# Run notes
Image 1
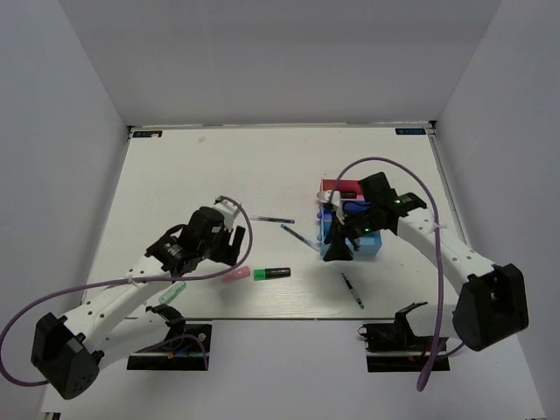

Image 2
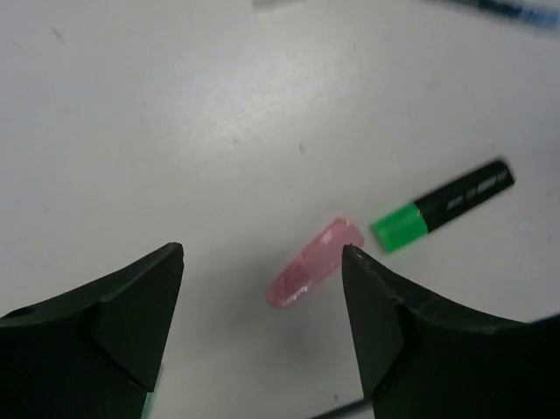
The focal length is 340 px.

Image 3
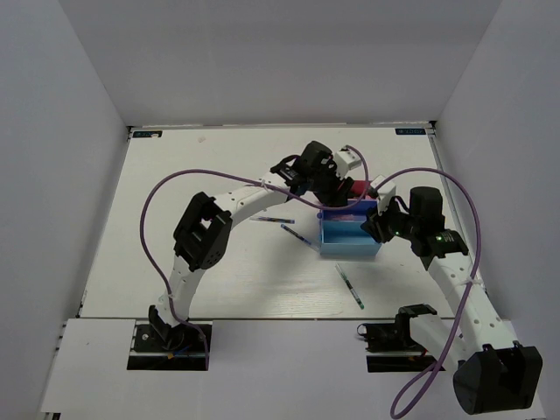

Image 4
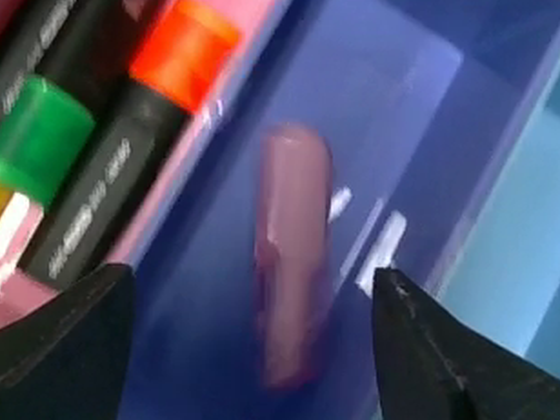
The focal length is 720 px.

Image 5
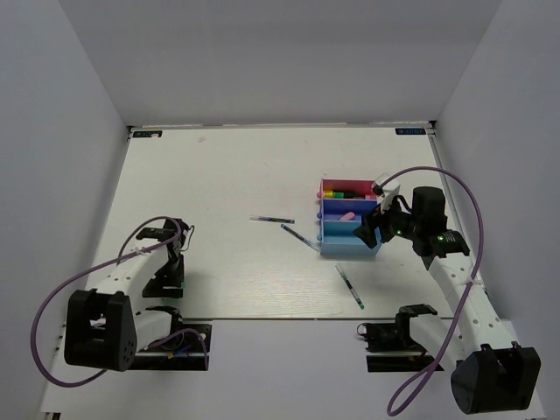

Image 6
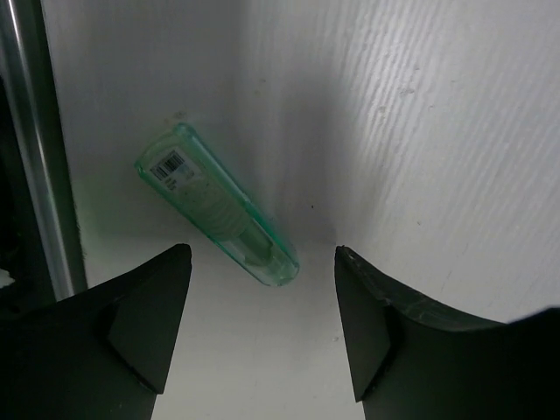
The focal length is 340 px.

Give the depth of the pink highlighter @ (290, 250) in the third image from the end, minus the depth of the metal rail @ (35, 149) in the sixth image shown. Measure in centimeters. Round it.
9

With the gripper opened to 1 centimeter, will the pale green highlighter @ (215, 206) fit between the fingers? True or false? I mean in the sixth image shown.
False.

